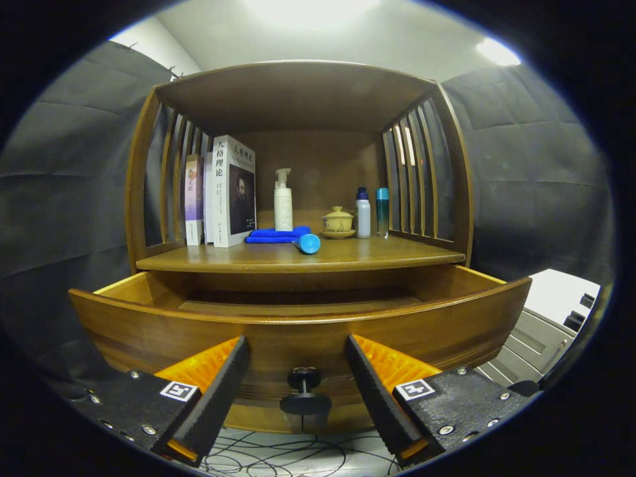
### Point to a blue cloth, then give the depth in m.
(274, 233), 0.47 m

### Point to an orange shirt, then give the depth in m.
There isn't an orange shirt in this view.

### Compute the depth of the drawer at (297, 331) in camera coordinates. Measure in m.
0.13 m

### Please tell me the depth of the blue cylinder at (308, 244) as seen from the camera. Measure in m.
0.33 m

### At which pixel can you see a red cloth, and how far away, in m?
I don't see any red cloth in this image.

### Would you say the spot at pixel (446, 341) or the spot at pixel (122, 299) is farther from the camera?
the spot at pixel (122, 299)

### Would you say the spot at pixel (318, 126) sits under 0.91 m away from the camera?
yes

